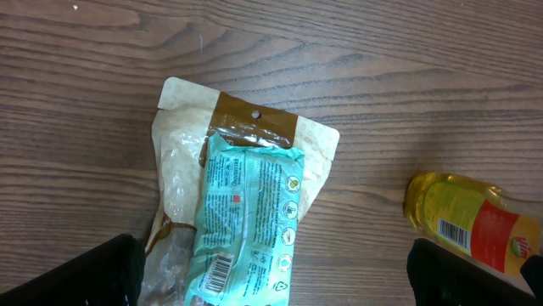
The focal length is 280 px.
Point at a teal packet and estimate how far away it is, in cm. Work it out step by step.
Position in the image: (240, 269)
Opposite edges: (196, 219), (295, 230)
Span in the image = sqrt((295 - 196)**2 + (230 - 219)**2) = 100 px
Physical span ~ 7.3 cm
Depth = focal length * physical span / span in the image = 280 * 7.3 / 100 = 20.4 cm
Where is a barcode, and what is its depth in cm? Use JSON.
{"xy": [456, 235], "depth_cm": 22.3}
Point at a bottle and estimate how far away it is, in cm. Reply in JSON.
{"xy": [456, 207], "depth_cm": 22.4}
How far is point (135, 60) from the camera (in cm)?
21.4
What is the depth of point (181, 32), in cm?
21.7
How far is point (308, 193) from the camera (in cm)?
24.5
